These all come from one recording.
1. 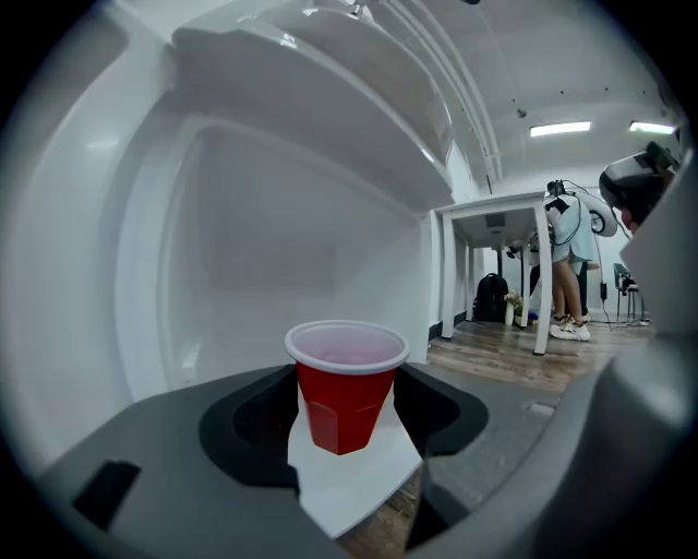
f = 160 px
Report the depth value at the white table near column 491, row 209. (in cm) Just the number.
65.7

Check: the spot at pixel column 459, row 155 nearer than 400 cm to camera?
Yes

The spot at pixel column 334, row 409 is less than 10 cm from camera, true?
Yes

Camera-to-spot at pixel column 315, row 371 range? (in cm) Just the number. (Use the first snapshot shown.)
6.7

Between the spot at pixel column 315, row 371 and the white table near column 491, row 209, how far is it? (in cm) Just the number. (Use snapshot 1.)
103.5

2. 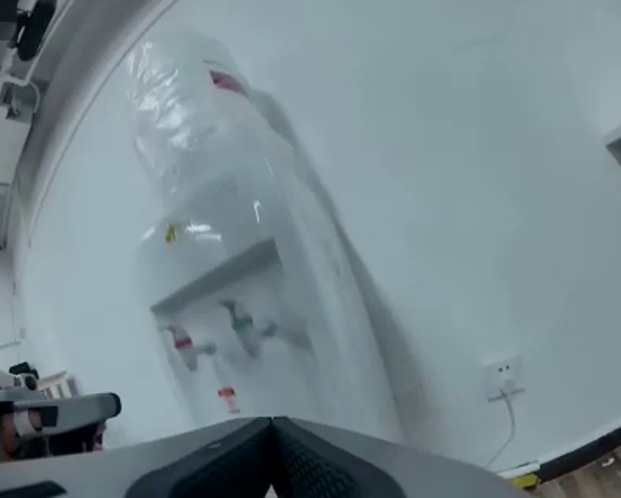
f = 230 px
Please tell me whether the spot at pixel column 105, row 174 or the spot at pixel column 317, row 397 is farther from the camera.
spot at pixel column 105, row 174

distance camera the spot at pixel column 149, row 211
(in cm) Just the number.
73.4

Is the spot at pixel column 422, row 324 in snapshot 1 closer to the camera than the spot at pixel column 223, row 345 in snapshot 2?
Yes

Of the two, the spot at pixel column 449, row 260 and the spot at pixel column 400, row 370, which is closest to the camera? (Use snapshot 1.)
spot at pixel column 400, row 370

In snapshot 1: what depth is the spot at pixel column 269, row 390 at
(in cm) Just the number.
5.9

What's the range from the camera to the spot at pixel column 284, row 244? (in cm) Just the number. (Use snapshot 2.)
25.2

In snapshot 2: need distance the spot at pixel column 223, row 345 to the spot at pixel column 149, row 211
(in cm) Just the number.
68.1

